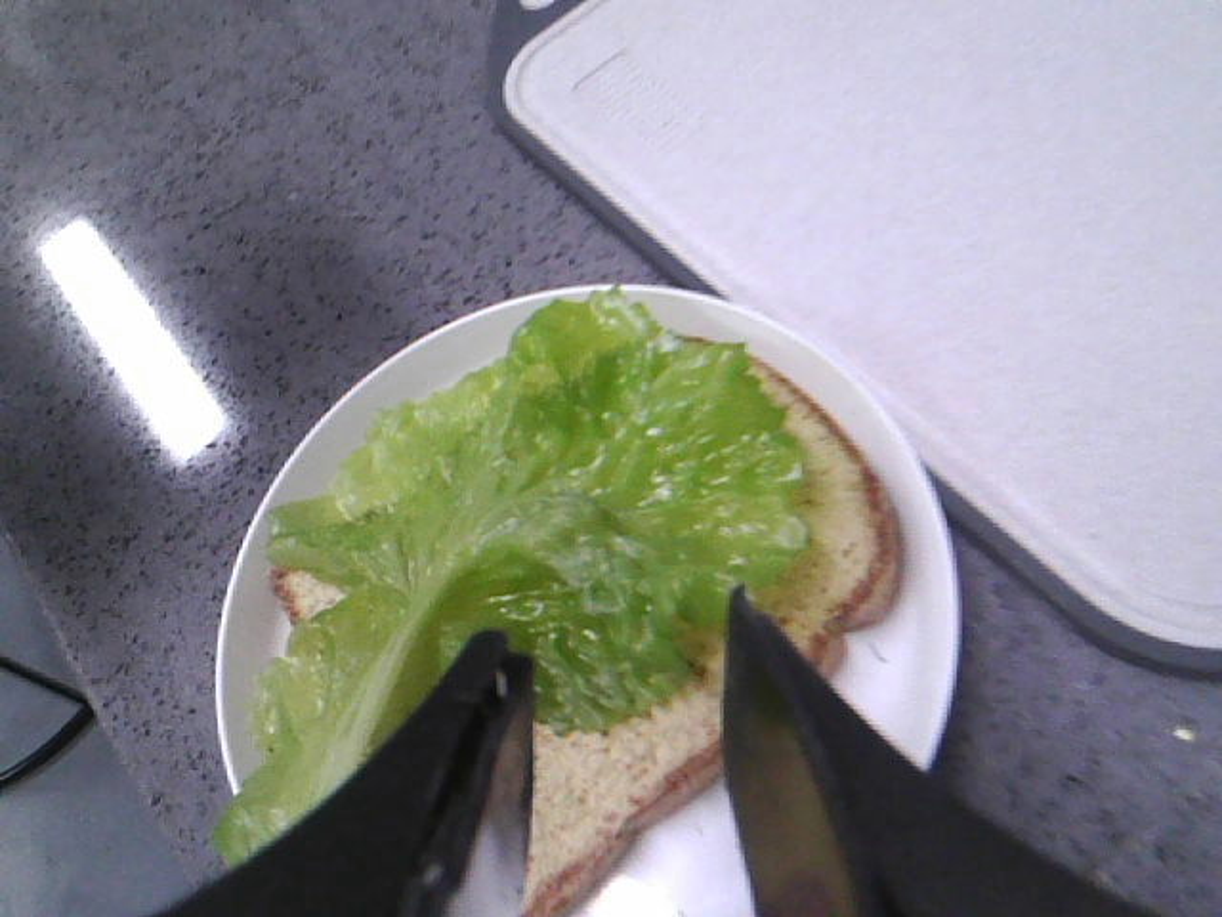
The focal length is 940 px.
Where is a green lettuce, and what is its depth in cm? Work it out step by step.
Position in the image: (579, 497)
Edge pixels: (256, 732), (767, 396)
Size in pixels = sqrt((767 - 256)**2 + (732 - 396)**2) = 612 px
Physical size ~ 14.0 cm
Depth = focal length * physical size / size in pixels = 940 * 14.0 / 612 = 21.5 cm
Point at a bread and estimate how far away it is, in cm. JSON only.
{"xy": [604, 784], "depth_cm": 20.8}
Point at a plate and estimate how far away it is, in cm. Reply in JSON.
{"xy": [898, 677], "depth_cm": 21.1}
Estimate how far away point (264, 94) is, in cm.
37.0
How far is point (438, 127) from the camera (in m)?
0.343
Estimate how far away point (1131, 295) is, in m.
0.251
